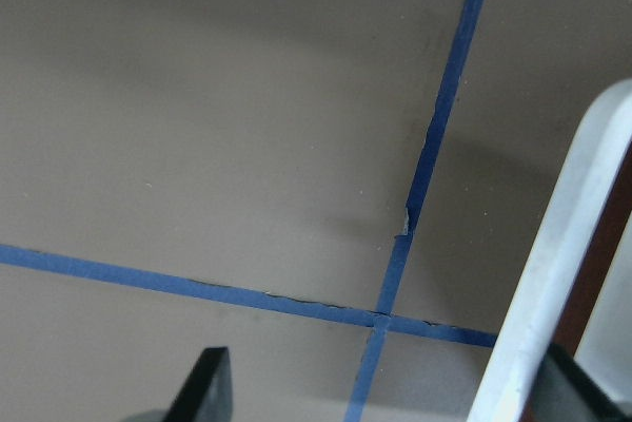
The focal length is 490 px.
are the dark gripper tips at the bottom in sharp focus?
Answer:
No, they look blurry compared with the surface behind them.
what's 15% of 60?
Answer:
9
Can you tell me the distance from the gripper's fingers to the point @ (569,238)? No need to be exact.
Answer:
0.07 m in a straight line.
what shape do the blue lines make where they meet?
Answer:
a cross
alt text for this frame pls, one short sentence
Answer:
Wrist-camera view of a grey surface marked with crossing blue lines, with a white-rimmed object at the right edge.
